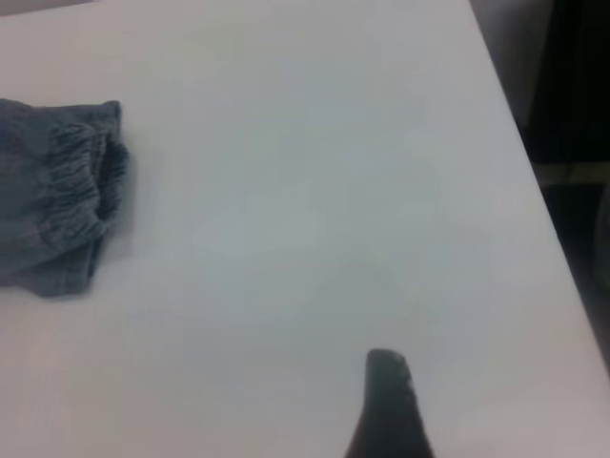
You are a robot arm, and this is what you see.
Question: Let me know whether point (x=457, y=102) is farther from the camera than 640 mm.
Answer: No.

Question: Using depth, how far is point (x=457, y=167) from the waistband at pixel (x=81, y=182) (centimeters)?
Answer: Roughly 28.4 cm in a straight line.

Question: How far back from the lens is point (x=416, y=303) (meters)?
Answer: Around 0.390 m.

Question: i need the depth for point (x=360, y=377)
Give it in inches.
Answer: It's 14.3 in away.

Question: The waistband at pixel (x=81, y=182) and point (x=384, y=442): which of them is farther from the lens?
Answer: The waistband at pixel (x=81, y=182) is more distant.

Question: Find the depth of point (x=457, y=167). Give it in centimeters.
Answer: Its depth is about 44.5 cm.

